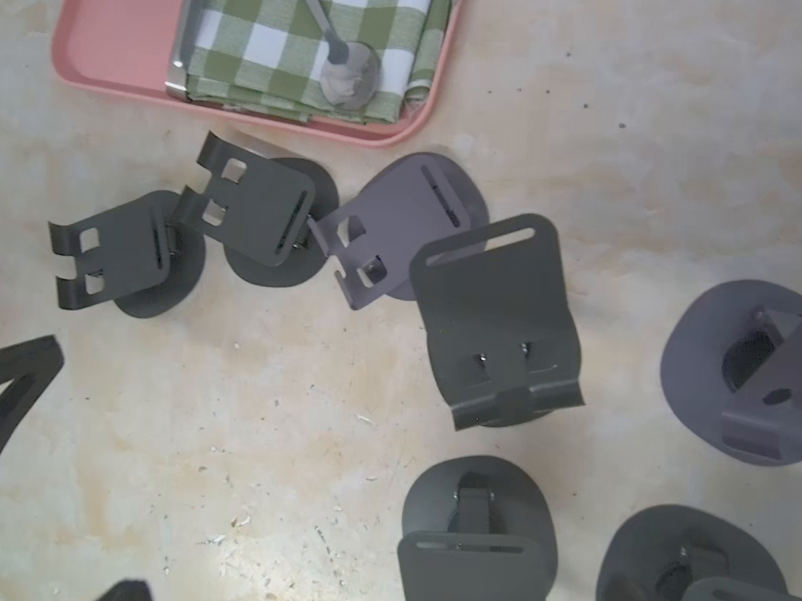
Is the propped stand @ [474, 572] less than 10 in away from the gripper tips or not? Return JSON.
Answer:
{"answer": true}
